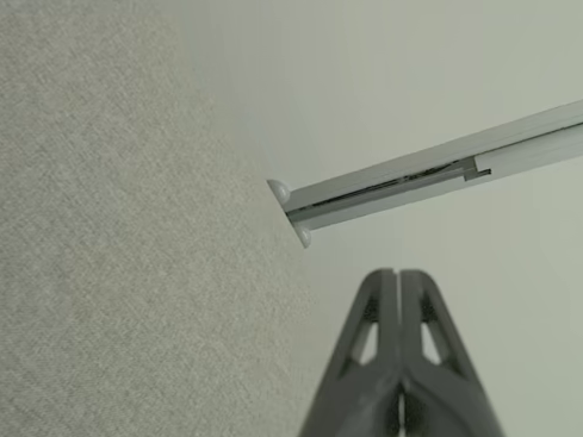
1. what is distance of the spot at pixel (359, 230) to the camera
32.8in
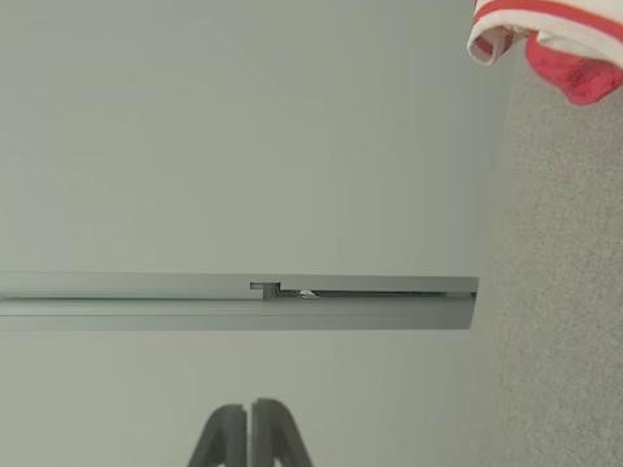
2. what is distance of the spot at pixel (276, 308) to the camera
30.4in
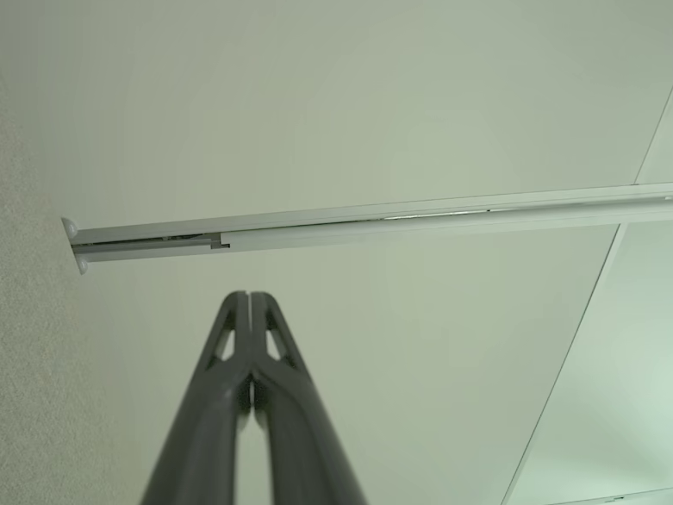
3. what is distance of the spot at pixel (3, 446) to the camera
8.3in
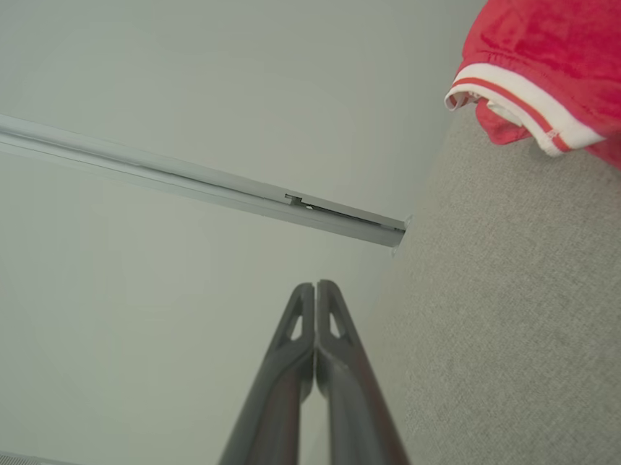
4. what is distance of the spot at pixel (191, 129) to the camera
27.5in
